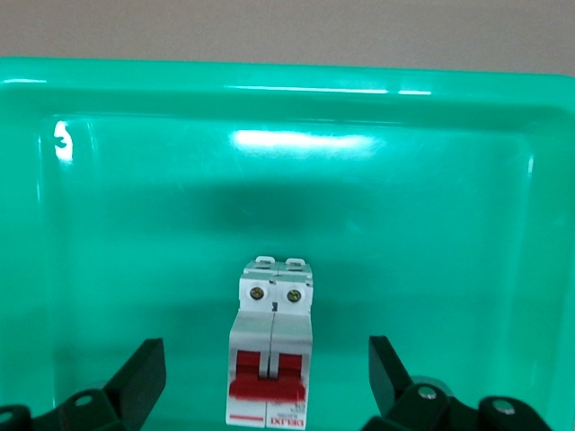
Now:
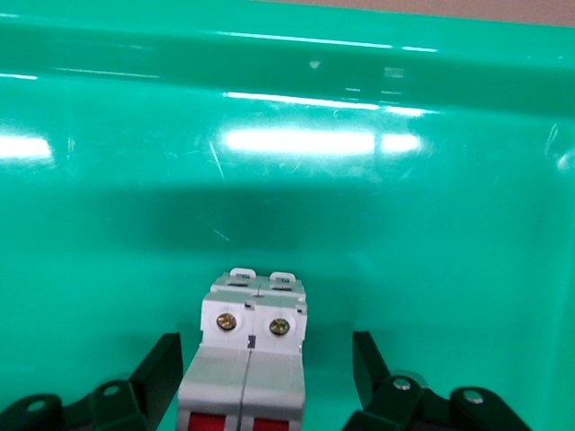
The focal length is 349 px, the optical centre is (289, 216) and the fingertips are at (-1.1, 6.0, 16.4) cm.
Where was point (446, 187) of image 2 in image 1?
[420, 189]
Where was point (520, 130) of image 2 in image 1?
[477, 143]
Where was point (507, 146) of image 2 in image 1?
[467, 156]
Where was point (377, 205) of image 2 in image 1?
[366, 203]
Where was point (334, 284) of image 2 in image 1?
[335, 266]
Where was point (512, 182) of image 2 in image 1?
[472, 183]
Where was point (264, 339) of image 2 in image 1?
[283, 304]
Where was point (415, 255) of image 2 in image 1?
[397, 242]
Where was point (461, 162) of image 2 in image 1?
[431, 170]
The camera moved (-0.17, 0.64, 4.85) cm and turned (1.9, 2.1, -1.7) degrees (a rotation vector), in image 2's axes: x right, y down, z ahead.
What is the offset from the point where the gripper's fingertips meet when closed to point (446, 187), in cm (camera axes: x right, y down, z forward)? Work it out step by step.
Same point in image 1: (420, 189)
Lens distortion: small
Without the rotation = (420, 189) rotated by (-1.9, -2.1, 1.7) degrees = (406, 205)
Parallax in x = 406 - 446 = -40 px
Pixels from centre = 406 - 289 = 117 px
Depth = (focal length * move right - pixels from centre * move ahead) / parallax = (349 * (-0.17) - 117 * 4.85) / (-40) = (-59.33 - 567.45) / (-40) = -626.78 / (-40) = 15.7 cm
Right of the camera = (x - centre x) * depth / focal length = (446 - 289) * 15.7 / 349 = 7.1 cm
Down from the camera = (y - centre y) * depth / focal length = (187 - 216) * 15.7 / 349 = -1.3 cm
Offset = (right, down, depth) - fingertips = (7.1, -1.3, 15.7) - (-1.1, 6.0, 16.4) = (8.2, -7.3, -0.7) cm
Would the fingertips close on that exact spot? no
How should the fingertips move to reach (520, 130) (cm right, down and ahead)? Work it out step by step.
Same point in image 1: (477, 143)
Lens distortion: small
Without the rotation = (477, 143) rotated by (-1.9, -2.1, 1.7) degrees = (462, 162)
Parallax in x = 462 - 520 = -58 px
Pixels from centre = 462 - 289 = 173 px
Depth = (focal length * move right - pixels from centre * move ahead) / parallax = (349 * (-0.17) - 173 * 4.85) / (-58) = (-59.33 - 839.05) / (-58) = -898.38 / (-58) = 15.5 cm
Right of the camera ≈ 10.4 cm
Down from the camera ≈ -3.9 cm
Offset = (right, down, depth) - fingertips = (10.4, -3.9, 15.5) - (-1.1, 6.0, 16.4) = (11.5, -9.9, -0.9) cm
Would the fingertips close on that exact spot? no
